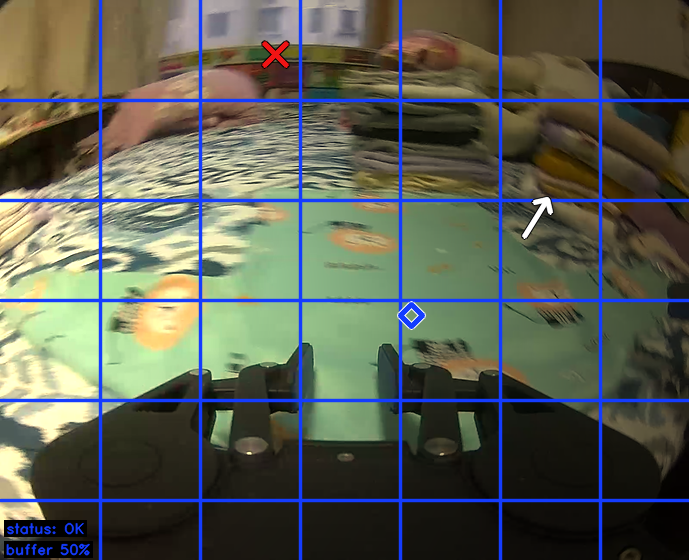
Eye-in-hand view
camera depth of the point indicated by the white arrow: 47 cm
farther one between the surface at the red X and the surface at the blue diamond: The surface at the red X
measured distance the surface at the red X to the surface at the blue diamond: 176 cm
